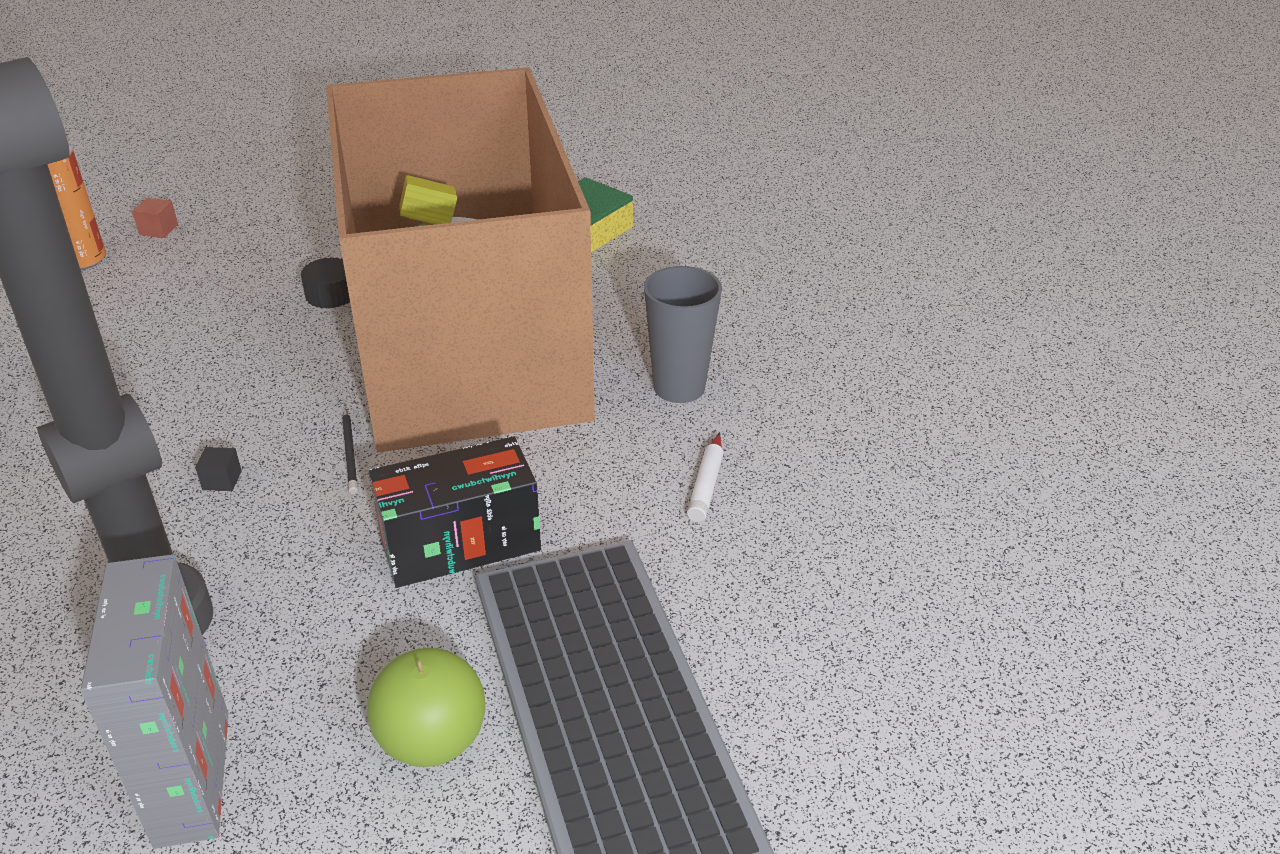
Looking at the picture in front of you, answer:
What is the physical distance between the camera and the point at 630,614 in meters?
0.899

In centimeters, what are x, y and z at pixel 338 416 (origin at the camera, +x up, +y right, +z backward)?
(1.0, -28.1, -110.5)

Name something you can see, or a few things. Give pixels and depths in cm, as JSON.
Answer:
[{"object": "cap", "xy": [325, 283], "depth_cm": 122.7}]

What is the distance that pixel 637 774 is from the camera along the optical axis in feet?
2.593

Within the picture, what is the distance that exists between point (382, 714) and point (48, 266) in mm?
340

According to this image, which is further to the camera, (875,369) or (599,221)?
(599,221)

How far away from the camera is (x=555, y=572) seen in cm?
92.9

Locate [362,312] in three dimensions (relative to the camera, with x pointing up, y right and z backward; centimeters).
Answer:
(9.4, -22.7, -97.1)

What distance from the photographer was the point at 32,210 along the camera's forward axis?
64.6cm

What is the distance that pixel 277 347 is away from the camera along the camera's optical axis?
3.901 ft

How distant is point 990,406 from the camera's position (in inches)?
44.22

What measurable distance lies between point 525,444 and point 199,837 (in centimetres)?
43.8

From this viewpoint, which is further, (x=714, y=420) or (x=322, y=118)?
(x=322, y=118)

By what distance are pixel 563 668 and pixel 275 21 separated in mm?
1404

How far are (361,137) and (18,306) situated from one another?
0.552m

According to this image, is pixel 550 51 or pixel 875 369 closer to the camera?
pixel 875 369

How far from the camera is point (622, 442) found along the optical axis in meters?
1.078

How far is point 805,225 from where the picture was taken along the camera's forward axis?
1386mm
